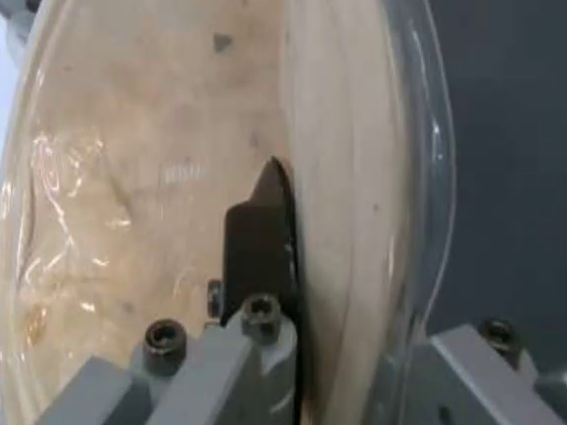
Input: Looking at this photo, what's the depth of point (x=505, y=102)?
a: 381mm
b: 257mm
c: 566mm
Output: b
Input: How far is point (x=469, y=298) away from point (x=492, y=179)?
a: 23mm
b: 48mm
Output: b
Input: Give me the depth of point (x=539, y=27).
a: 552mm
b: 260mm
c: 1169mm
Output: b
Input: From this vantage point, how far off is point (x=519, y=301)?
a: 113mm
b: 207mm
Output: b
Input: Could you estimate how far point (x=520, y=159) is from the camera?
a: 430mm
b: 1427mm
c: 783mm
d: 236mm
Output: d
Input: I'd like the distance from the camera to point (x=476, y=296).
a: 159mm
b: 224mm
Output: b
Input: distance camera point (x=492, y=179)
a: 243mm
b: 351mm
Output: a
